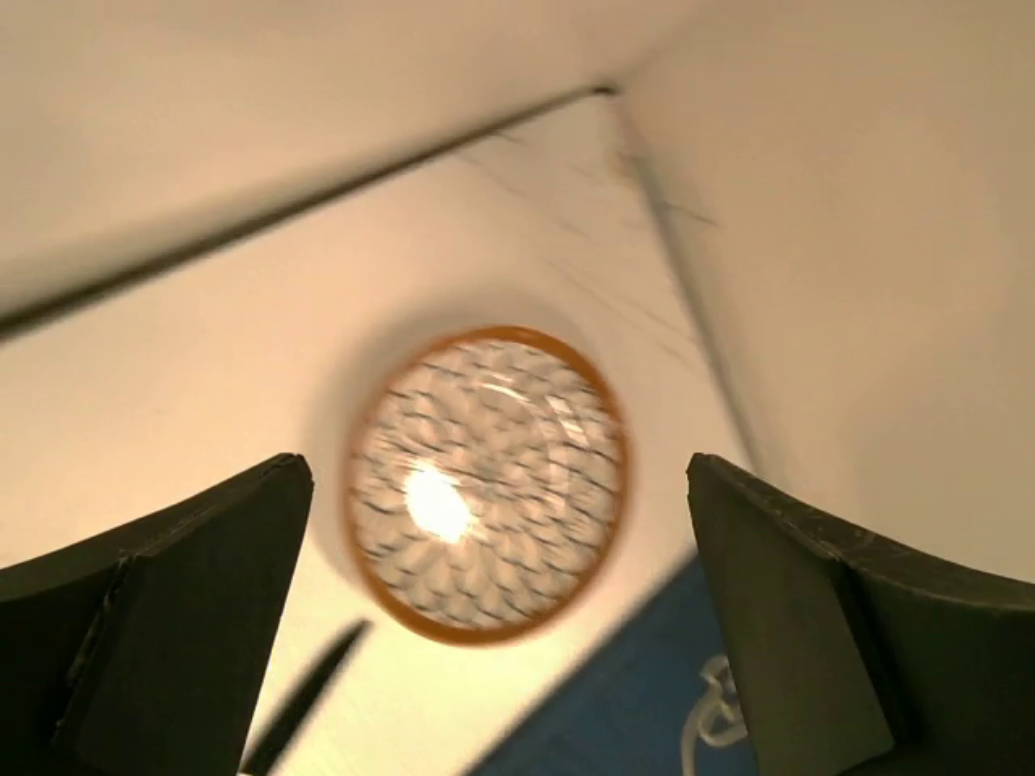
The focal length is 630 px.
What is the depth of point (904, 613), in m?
0.066
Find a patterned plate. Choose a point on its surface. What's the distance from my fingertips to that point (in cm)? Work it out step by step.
Where the fingertips would meet: at (497, 466), depth ~ 14.9 cm
Patterned plate: at (487, 469), depth ~ 43.6 cm
Ahead = object depth - fingertip depth = 43.6 - 14.9 = 28.7 cm
Right of the fingertips ~ -1.8 cm
Down from the fingertips ~ 3.4 cm
Straight-line distance = sqrt(ahead**2 + right**2 + down**2) = sqrt(28.7**2 + (-1.8)**2 + 3.4**2) = 29.0 cm
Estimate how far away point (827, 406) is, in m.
0.472
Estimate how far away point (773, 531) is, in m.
0.100
